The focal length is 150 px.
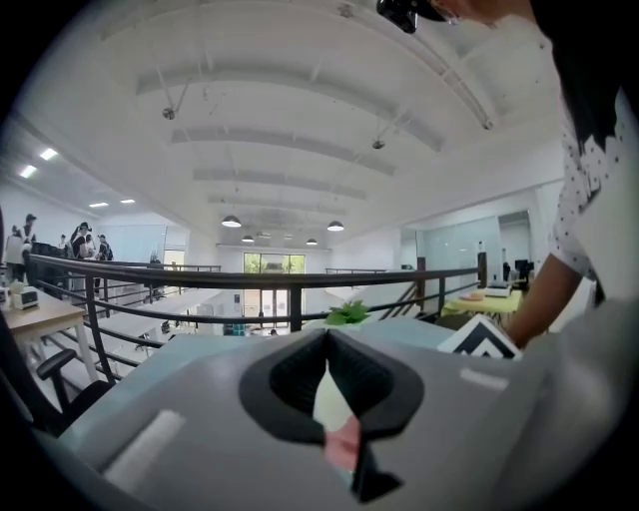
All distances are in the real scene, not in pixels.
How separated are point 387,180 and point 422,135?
2063 millimetres

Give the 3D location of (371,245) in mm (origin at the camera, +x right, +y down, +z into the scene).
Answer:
(1728, -333, 5165)

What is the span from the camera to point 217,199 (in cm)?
472.3

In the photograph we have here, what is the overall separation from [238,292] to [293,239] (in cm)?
405.4

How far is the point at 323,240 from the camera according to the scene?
21.445ft

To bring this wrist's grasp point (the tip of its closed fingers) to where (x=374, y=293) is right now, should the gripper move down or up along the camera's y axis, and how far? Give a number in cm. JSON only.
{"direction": "down", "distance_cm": 71.4}

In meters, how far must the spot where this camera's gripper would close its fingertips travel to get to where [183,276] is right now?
0.80

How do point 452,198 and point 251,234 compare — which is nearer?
point 452,198

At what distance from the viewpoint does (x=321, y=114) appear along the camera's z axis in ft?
7.32

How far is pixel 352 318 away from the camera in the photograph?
536 mm

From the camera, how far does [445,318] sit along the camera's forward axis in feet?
3.38

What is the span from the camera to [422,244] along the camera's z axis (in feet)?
16.36

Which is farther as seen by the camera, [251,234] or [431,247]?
[251,234]

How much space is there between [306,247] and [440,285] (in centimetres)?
542.3

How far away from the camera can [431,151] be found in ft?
9.03

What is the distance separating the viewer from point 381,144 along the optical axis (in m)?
2.00

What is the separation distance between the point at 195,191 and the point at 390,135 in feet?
19.25

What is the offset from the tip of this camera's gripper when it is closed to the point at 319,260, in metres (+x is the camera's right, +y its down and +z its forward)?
(-0.131, 0.223, 6.193)

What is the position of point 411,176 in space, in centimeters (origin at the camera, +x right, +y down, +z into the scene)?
(249.1, -220.2, 359.0)

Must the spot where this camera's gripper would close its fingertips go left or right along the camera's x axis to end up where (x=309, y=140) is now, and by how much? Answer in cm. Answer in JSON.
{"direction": "left", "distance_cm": 32.6}

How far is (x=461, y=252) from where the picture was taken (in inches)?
147.72

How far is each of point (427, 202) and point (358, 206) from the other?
2954mm

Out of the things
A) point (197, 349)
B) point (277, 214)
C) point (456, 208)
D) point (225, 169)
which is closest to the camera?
point (197, 349)

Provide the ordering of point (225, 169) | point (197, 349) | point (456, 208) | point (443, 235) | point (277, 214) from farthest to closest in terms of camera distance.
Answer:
point (277, 214), point (443, 235), point (225, 169), point (456, 208), point (197, 349)

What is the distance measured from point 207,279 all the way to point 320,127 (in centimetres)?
341.9

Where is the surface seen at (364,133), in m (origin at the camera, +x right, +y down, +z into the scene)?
(0.901, -2.612, 2.662)

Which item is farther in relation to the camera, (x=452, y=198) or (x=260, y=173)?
(x=260, y=173)
